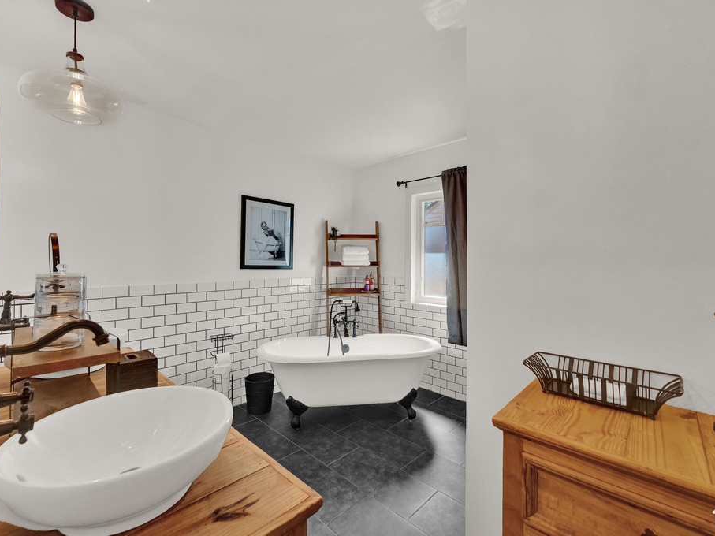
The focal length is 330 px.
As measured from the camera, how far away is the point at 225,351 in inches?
124

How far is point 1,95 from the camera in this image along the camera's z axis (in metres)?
2.01

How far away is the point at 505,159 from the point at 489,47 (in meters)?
0.50

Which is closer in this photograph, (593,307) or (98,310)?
(593,307)

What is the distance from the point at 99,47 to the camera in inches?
71.7

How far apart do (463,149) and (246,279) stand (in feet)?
8.31

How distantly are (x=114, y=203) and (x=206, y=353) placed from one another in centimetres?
146

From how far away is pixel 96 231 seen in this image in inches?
93.1

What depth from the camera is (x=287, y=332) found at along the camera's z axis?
369 cm

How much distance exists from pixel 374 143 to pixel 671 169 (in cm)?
266

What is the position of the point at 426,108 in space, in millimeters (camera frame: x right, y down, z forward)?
(543, -1265, 2675)

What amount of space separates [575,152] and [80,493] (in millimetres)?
1658

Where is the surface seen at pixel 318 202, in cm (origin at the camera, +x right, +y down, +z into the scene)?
(-47, -77, 393)

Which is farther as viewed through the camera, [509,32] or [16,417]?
[509,32]

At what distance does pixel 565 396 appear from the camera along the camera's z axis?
1144 millimetres

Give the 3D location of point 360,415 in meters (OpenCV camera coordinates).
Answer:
(0.02, 1.35, 3.08)

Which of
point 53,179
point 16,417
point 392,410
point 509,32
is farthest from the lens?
point 392,410

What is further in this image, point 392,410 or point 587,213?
point 392,410

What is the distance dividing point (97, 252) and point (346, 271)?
2.59m

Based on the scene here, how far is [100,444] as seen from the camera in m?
0.85

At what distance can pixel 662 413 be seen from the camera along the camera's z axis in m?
1.05

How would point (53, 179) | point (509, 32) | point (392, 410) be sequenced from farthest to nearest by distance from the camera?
point (392, 410) > point (53, 179) > point (509, 32)

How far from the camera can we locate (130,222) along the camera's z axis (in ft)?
8.30
